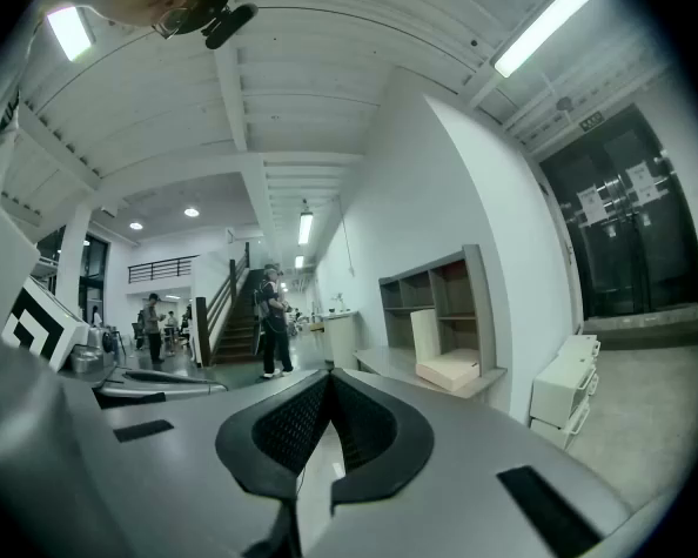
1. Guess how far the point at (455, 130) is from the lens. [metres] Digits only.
0.807
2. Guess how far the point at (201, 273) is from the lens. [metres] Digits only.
2.737
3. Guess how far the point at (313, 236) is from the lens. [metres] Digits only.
3.742
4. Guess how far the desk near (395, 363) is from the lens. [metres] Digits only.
1.056
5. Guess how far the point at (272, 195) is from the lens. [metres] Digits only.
2.282
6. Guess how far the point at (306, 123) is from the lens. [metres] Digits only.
1.349
